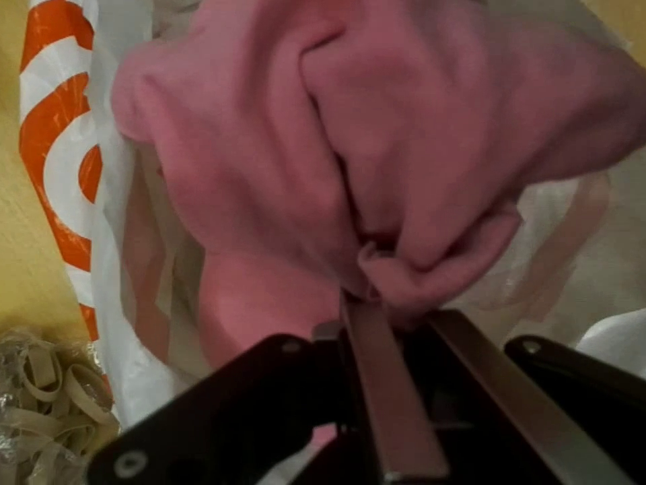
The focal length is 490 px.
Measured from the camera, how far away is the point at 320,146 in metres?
0.116

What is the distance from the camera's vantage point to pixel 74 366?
0.382 metres

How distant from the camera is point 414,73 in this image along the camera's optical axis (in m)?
0.109

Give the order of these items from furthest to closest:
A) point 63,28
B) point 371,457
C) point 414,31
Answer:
point 63,28, point 414,31, point 371,457

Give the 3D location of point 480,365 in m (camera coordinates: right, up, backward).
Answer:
(0.034, -0.027, -0.109)

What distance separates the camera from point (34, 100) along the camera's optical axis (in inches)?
12.60

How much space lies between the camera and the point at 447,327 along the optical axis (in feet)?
0.409

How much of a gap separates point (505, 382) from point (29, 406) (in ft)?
1.245

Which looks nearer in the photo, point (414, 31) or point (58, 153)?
point (414, 31)

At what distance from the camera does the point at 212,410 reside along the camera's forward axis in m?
0.090

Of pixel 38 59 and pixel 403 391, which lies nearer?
pixel 403 391

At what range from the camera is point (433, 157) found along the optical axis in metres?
0.113

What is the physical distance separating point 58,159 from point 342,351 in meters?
0.284

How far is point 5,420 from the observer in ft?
1.142

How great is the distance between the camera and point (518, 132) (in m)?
0.111

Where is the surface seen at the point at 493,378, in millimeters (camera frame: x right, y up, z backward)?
(35, -28, -104)

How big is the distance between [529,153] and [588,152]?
0.017m

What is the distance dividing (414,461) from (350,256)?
0.059m

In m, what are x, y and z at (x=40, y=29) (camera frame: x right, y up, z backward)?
(-0.183, 0.138, -0.308)

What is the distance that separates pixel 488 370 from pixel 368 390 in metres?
0.029

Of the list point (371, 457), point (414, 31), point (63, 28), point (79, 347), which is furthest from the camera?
point (79, 347)

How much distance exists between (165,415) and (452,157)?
0.080 metres

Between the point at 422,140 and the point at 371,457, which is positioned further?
the point at 422,140
